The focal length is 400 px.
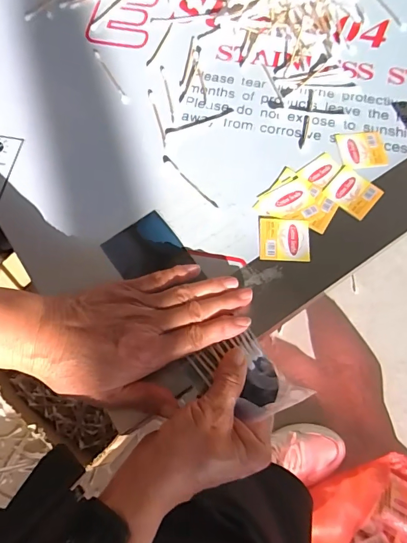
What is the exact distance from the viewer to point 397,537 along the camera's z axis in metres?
0.61

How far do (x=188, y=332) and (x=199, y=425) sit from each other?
6.7cm

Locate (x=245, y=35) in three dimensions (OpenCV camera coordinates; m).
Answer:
(0.046, -0.260, 0.438)

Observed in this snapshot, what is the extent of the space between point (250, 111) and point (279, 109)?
3.0 centimetres

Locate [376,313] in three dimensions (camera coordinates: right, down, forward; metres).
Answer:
(0.350, 0.085, 0.806)

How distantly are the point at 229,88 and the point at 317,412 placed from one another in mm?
583

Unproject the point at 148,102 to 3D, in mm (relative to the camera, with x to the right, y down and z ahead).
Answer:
(-56, -172, 407)

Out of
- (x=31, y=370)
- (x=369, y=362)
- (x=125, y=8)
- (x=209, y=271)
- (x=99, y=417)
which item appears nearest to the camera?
(x=31, y=370)

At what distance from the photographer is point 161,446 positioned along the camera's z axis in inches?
10.28

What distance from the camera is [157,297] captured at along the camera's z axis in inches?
12.46

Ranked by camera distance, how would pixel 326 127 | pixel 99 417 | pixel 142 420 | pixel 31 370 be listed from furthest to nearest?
1. pixel 99 417
2. pixel 326 127
3. pixel 142 420
4. pixel 31 370

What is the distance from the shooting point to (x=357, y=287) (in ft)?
2.72

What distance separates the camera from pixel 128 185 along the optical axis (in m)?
0.38

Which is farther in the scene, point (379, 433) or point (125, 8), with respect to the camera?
point (379, 433)

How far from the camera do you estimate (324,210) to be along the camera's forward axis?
366 millimetres

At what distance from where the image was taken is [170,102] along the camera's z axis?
0.41 metres

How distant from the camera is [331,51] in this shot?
0.43 meters

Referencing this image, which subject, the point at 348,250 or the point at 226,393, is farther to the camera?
the point at 348,250

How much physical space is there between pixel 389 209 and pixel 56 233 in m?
0.30

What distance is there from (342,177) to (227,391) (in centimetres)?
22.9

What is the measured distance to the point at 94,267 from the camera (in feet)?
1.15

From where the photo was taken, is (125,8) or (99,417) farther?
(99,417)

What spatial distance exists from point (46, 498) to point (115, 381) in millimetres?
83
